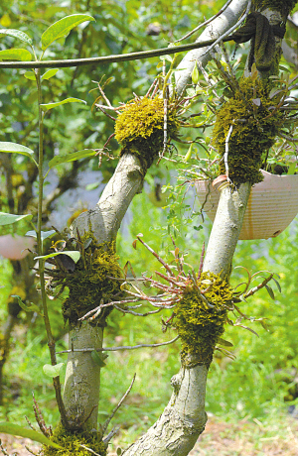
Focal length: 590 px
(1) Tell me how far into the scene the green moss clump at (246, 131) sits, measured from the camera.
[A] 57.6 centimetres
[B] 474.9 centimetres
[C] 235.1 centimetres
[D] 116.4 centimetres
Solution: D
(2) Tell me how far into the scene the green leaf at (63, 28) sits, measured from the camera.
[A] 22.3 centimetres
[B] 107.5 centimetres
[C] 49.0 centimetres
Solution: B
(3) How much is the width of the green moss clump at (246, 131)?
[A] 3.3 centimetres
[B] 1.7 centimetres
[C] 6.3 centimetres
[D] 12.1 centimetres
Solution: D
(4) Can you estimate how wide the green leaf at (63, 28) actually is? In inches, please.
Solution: 1.1 inches
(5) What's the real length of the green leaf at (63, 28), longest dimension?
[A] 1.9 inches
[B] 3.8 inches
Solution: B
